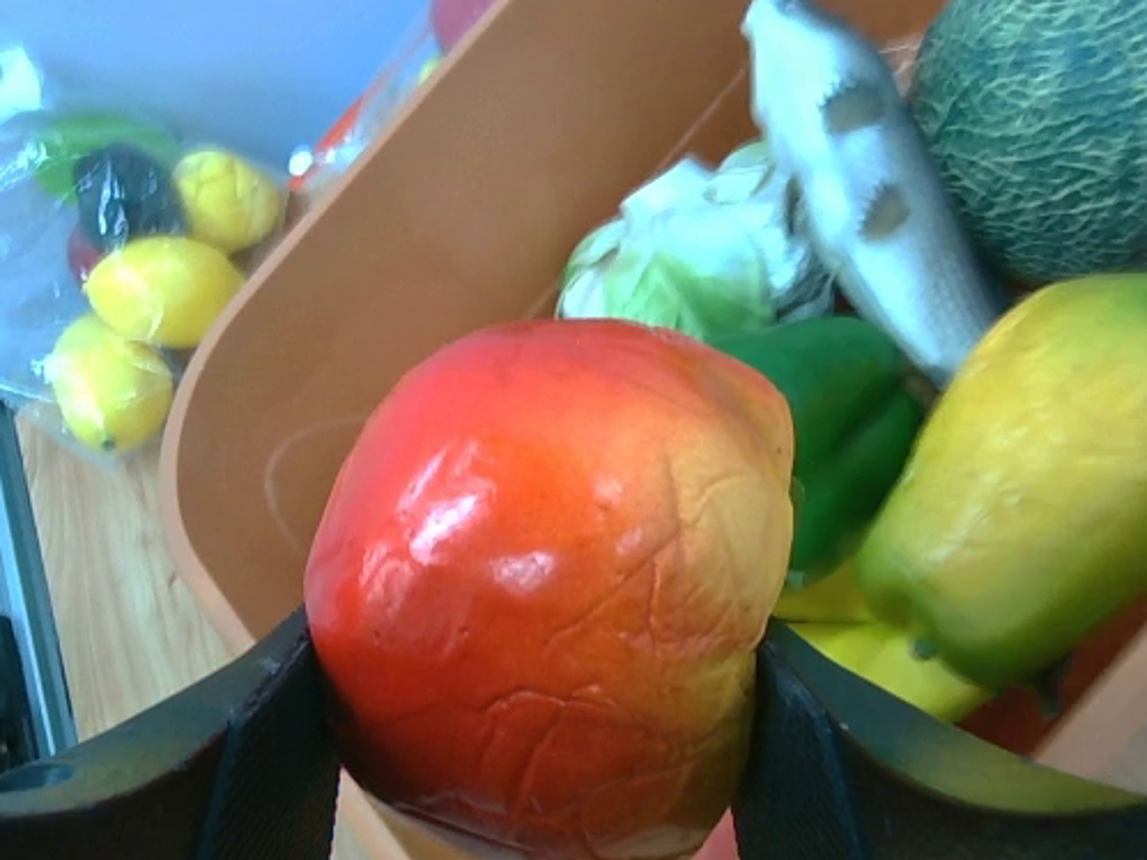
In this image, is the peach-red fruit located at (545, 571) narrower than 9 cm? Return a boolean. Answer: True
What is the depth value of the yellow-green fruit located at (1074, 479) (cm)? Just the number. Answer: 18.1
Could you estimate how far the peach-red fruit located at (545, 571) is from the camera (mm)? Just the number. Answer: 98
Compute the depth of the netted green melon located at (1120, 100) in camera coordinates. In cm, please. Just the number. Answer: 24.0
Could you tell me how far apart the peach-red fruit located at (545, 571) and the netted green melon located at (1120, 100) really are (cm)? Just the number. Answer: 24.2
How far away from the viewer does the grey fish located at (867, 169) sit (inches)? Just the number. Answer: 10.2
